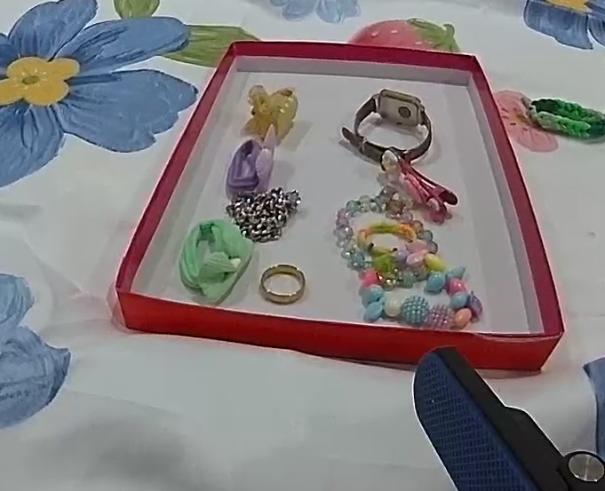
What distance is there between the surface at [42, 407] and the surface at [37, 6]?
46.4 centimetres
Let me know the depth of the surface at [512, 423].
8.9 centimetres
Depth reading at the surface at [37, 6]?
48.2 centimetres
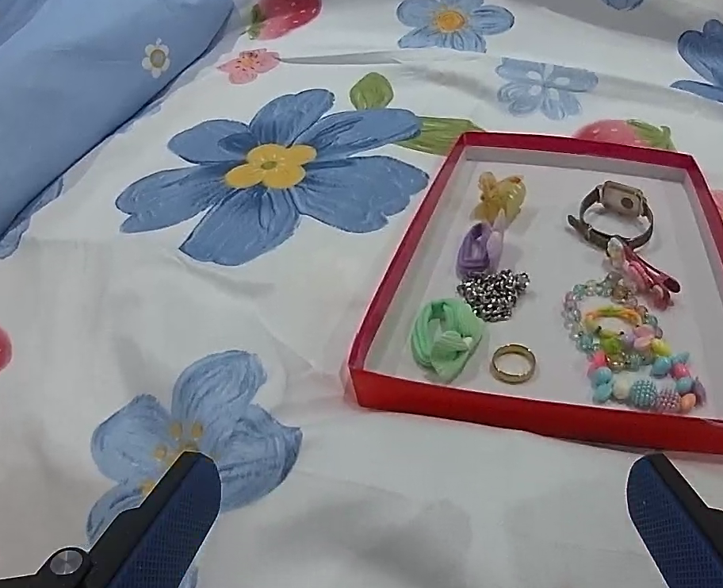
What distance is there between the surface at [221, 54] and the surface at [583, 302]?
58.9 centimetres
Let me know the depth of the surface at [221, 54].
61.5 centimetres
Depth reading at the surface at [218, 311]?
29.5 centimetres
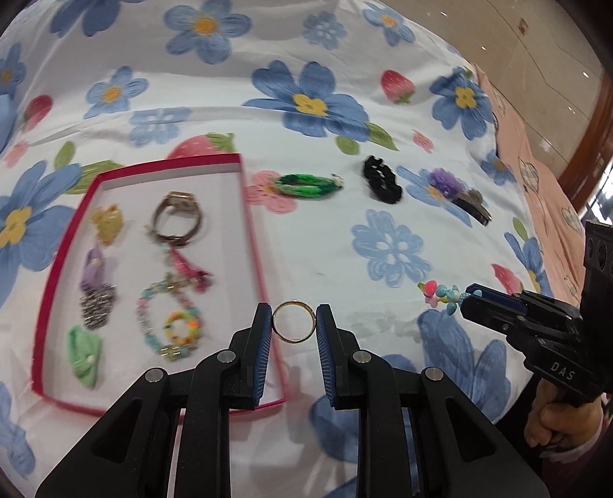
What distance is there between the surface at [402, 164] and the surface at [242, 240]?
36.4 centimetres
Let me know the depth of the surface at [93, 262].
16.3 centimetres
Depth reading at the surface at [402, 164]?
43.6 centimetres
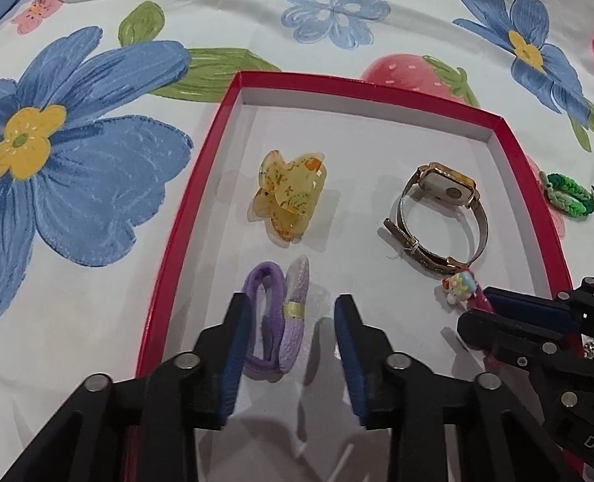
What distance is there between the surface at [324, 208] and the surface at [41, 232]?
16.5 centimetres
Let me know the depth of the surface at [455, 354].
13.4 centimetres
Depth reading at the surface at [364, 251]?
16.0 centimetres
